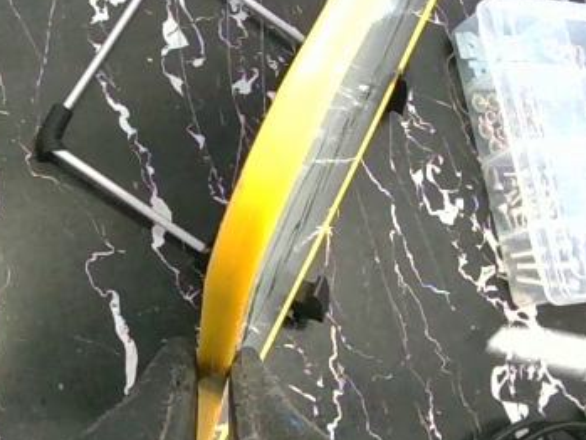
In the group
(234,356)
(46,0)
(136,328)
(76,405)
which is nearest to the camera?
(234,356)

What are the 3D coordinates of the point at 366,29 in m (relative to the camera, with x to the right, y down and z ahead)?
(0.009, -0.024, 0.096)

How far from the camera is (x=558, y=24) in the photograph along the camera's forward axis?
51.1cm

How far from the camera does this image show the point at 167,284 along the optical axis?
36.3 cm

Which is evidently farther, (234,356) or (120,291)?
(120,291)

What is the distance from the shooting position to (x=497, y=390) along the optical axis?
447mm

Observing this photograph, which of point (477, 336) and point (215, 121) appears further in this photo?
point (477, 336)

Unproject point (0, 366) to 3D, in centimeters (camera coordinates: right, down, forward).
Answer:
(-13.2, 6.6, 31.2)

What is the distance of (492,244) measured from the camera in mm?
479

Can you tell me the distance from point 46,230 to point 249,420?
27.0 centimetres

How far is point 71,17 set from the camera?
0.38 meters

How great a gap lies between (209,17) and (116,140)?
0.10 metres

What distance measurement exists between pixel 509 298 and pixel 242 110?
0.682ft

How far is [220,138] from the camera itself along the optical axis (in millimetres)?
403

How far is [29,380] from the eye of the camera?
0.32m

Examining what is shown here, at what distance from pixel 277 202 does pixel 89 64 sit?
1.022 ft

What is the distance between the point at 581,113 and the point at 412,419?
23.6 centimetres

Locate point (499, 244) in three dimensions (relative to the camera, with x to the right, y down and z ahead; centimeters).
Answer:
(13.1, 1.6, 48.1)

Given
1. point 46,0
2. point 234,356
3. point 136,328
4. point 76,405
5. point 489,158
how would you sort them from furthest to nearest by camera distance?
point 489,158, point 46,0, point 136,328, point 76,405, point 234,356

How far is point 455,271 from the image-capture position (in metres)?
0.46

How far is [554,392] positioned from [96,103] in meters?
0.33

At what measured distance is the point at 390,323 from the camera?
42.3 cm

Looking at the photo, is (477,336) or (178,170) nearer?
(178,170)
